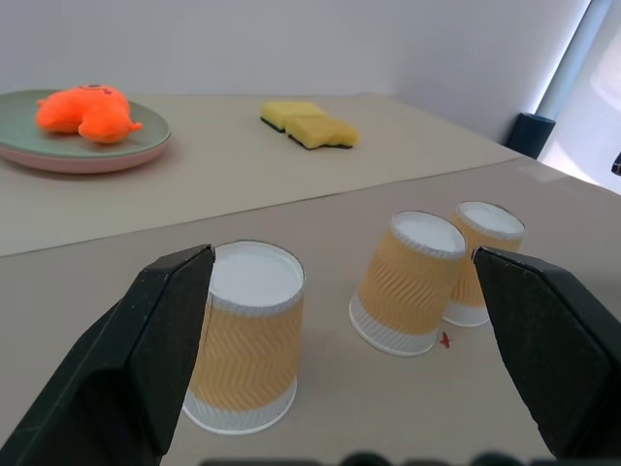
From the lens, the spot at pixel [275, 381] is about 199 millimeters away.
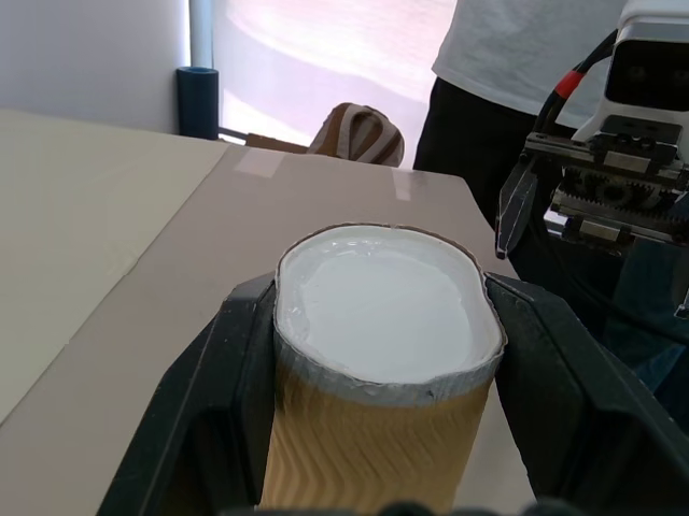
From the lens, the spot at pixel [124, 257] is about 394 millimeters away.
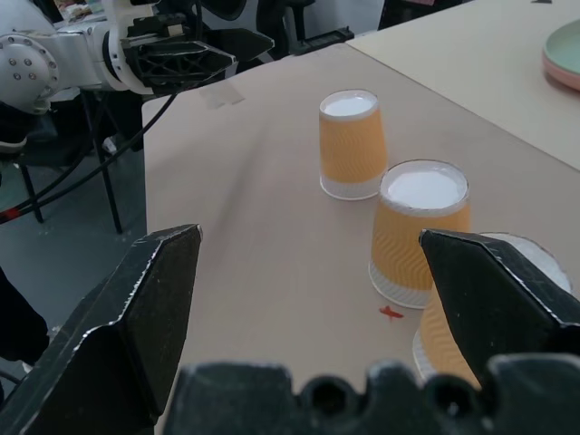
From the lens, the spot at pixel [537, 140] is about 369 millimeters away.
